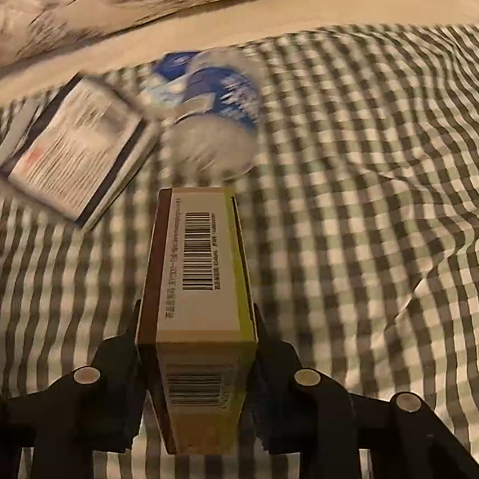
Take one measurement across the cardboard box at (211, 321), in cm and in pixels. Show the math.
Physical span ≈ 3.0 cm
Edges: (139, 321), (253, 321)
Span in the image = 253 − 139 = 114 px
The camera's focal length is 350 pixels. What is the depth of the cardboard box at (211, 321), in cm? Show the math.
Distance = focal length × physical span / span in the image = 350 × 3.0 / 114 = 9.2 cm
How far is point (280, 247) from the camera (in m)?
0.218
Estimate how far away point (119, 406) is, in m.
0.070
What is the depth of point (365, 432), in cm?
6.1
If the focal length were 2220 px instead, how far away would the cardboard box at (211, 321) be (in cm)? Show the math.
Distance = focal length × physical span / span in the image = 2220 × 3.0 / 114 = 58.4 cm
